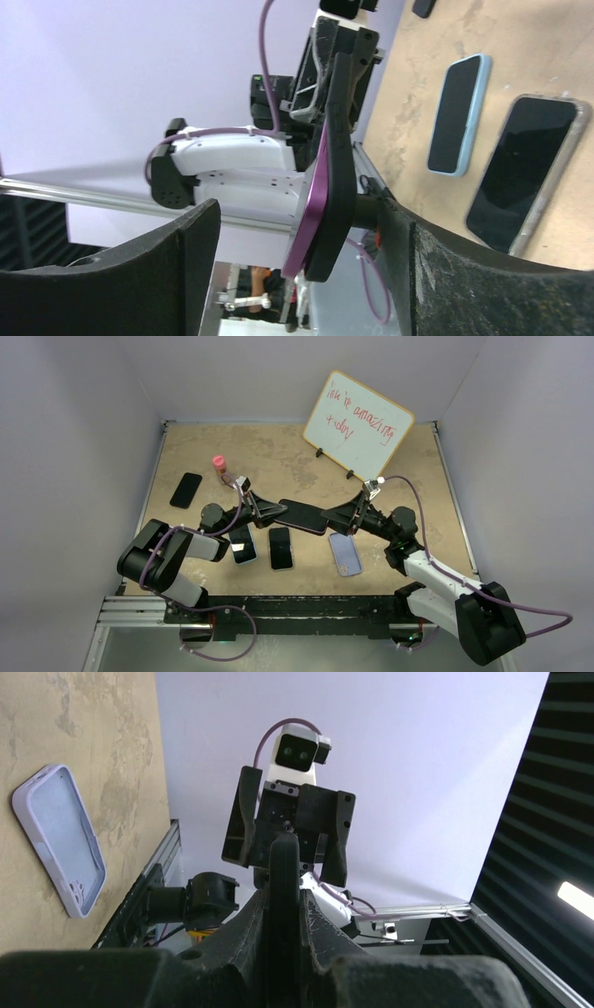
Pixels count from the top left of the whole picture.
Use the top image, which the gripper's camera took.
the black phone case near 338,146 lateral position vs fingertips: right by 18 mm
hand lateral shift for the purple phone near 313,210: right by 6 mm
